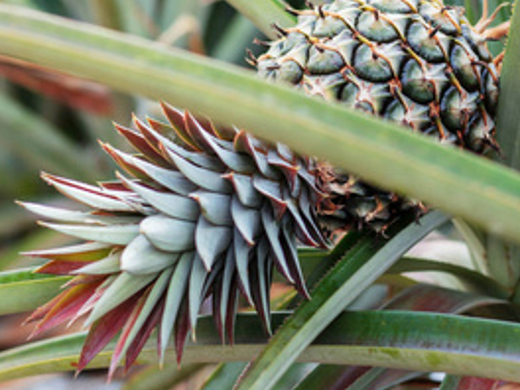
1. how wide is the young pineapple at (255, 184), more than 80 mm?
Yep
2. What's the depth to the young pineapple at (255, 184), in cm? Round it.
About 55 cm
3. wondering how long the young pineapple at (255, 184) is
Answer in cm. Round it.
About 25 cm
